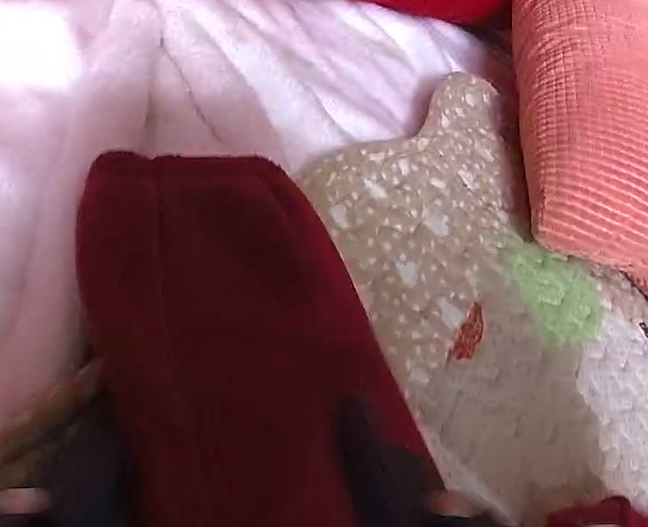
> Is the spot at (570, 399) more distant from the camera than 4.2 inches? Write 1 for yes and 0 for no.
1
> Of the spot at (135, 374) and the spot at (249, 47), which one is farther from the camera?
spot at (249, 47)
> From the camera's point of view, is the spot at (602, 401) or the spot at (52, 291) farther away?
spot at (602, 401)
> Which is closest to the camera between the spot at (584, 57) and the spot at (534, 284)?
spot at (534, 284)
